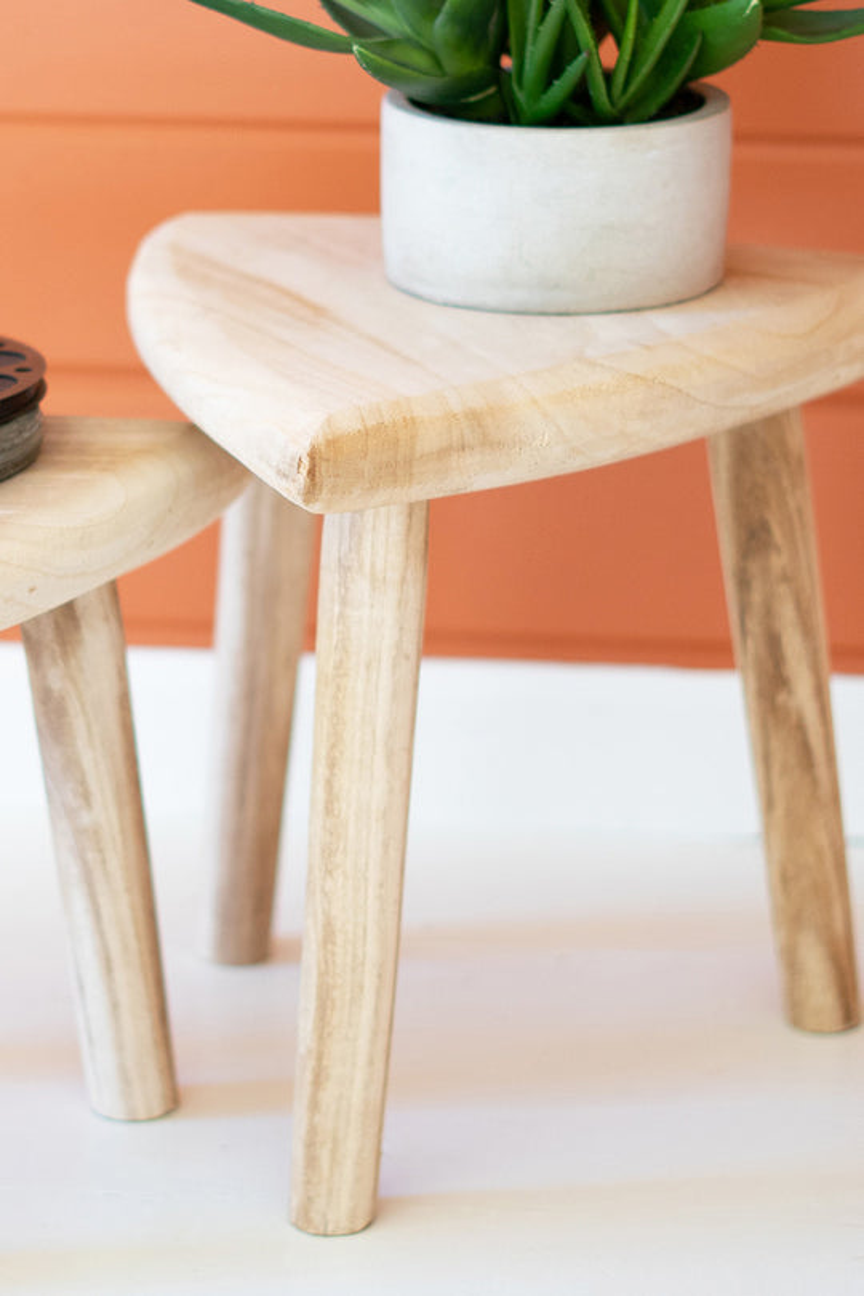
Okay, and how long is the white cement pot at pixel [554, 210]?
roughly 16.7 cm
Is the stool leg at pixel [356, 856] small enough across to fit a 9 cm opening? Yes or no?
yes
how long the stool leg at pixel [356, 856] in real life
roughly 34.1 cm
